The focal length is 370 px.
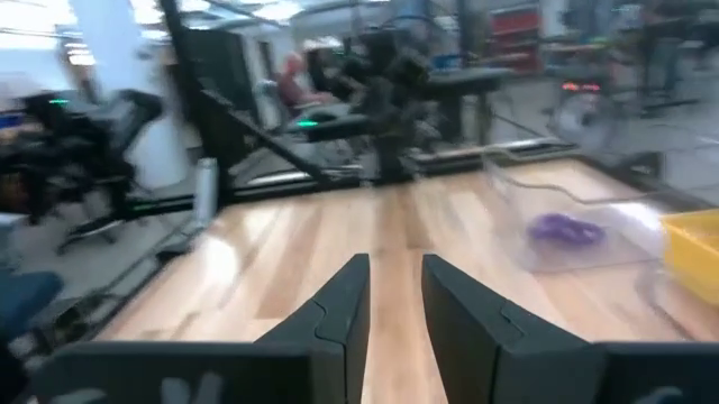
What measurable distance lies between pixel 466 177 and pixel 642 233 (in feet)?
1.051

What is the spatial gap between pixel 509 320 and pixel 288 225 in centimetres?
58.5

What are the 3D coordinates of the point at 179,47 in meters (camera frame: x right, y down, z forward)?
(-0.331, -0.285, 0.660)

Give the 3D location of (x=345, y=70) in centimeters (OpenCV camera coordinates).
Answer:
(-2.4, -20.2, 54.9)

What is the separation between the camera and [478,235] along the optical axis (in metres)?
0.494

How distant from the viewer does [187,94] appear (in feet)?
2.266

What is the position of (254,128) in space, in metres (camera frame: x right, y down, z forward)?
(-0.212, -0.150, 0.724)

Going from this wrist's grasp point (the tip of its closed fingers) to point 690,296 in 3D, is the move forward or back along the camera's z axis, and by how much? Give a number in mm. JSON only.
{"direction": "forward", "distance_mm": 217}

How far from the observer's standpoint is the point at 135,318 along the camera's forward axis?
433 mm

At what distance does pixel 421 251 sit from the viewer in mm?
475

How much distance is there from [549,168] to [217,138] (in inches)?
25.57

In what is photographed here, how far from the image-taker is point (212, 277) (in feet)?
1.632

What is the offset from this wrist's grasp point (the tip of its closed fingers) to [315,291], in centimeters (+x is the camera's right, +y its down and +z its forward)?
(-6.5, 8.4, 32.0)

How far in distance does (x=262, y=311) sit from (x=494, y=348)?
1.260ft

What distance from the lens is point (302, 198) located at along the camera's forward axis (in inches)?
29.37

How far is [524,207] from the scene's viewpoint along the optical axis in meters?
0.549

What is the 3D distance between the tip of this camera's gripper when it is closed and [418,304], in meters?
0.284

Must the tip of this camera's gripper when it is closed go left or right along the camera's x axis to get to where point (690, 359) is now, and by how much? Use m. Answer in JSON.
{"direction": "right", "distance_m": 0.022}

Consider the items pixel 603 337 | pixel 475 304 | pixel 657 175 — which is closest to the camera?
pixel 475 304

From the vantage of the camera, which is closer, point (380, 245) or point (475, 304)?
point (475, 304)

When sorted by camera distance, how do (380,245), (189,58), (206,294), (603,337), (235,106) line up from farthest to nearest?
(235,106), (189,58), (380,245), (206,294), (603,337)

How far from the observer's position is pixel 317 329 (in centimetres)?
6.3

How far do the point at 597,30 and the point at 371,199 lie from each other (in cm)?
325.4

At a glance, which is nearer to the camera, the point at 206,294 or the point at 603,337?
the point at 603,337

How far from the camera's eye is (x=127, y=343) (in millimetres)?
36

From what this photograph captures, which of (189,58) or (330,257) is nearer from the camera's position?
(330,257)

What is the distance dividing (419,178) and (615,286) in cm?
43.0
